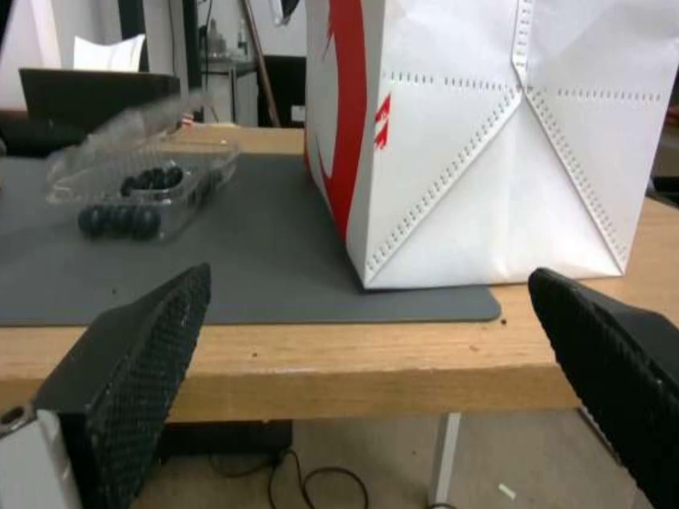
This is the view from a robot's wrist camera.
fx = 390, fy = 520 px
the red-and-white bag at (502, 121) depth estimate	24 centimeters
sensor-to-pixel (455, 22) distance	22 centimeters
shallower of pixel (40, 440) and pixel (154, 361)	pixel (40, 440)
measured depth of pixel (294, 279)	26 centimeters
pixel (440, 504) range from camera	102 centimeters
